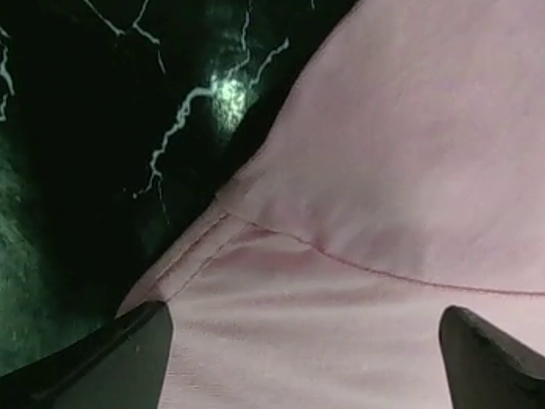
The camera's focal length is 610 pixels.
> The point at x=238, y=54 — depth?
13.2 cm
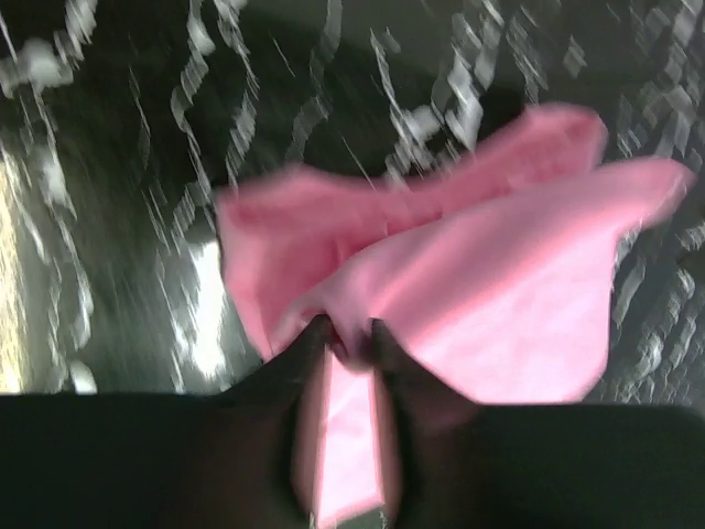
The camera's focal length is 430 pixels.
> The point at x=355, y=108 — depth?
20.4 cm
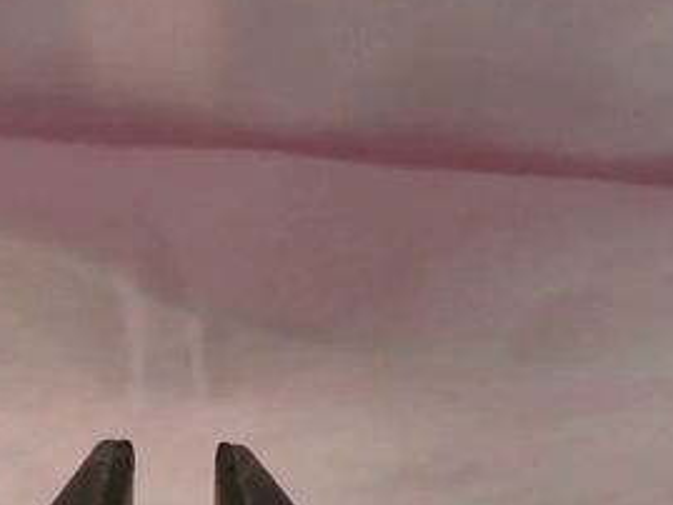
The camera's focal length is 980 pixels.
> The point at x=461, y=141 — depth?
14.0 cm
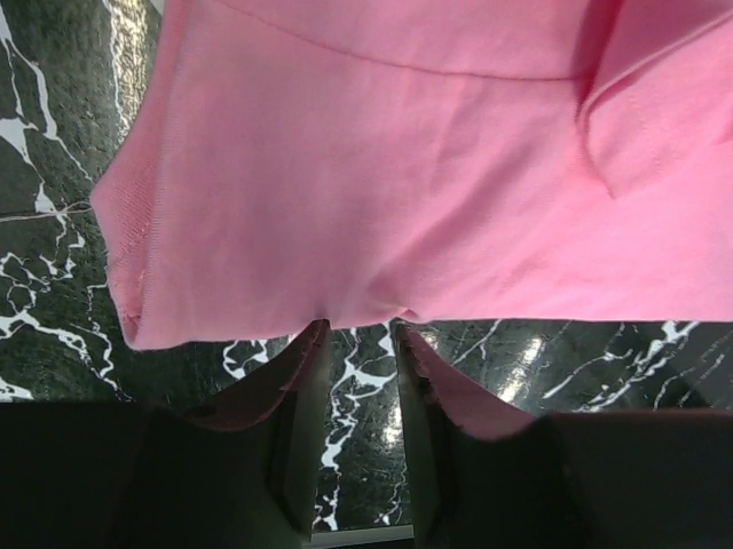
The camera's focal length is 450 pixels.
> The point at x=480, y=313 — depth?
17.3 cm
